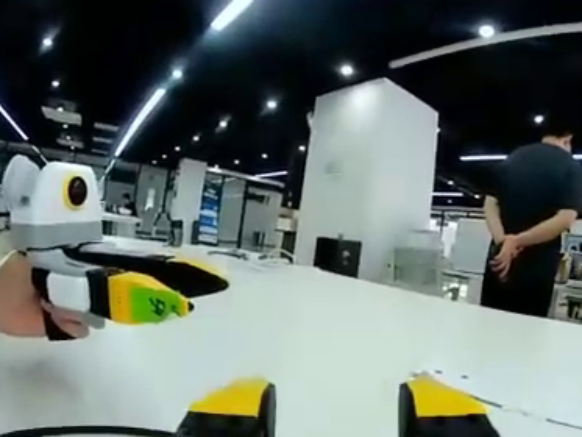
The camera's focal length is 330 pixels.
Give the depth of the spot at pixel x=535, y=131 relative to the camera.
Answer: 3.420m.
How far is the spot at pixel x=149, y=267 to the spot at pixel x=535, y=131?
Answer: 4.804m.
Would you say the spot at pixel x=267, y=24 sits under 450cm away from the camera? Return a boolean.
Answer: True
